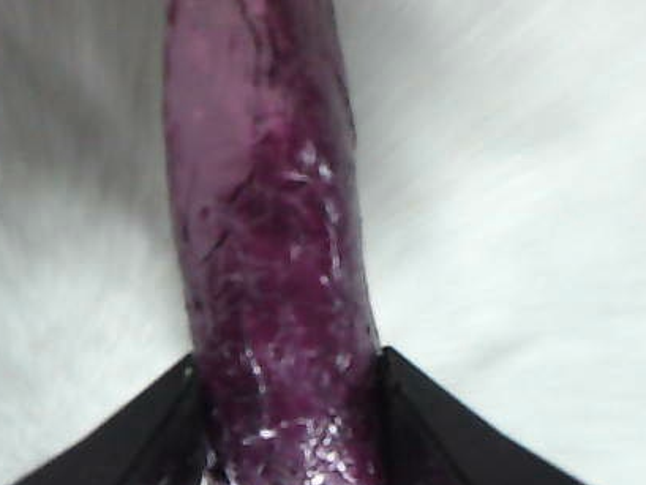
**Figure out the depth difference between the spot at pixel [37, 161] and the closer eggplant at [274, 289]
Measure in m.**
0.059 m.

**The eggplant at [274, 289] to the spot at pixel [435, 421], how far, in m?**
0.029 m.

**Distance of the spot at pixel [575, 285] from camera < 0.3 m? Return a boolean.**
True

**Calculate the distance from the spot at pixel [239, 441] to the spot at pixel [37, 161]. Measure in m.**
0.089 m.

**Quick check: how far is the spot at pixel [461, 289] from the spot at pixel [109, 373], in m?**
0.090 m.

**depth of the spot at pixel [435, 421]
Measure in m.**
0.102 m.

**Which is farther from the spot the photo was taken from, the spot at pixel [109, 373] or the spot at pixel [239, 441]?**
The spot at pixel [109, 373].

